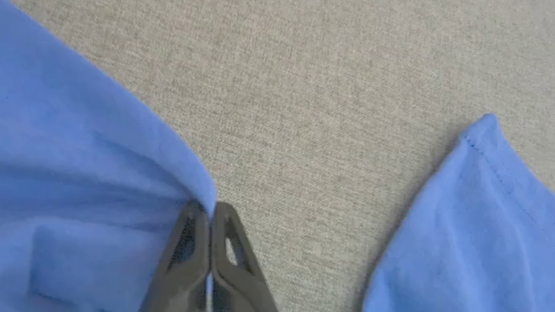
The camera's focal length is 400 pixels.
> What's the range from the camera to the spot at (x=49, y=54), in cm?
about 11.4 cm
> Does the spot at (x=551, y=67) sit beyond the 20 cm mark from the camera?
yes
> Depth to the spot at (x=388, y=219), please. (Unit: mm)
about 161 mm
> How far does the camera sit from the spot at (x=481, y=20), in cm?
about 22.8 cm
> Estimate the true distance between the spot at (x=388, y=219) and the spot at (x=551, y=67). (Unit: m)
about 0.144 m
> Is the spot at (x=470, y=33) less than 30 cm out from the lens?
yes
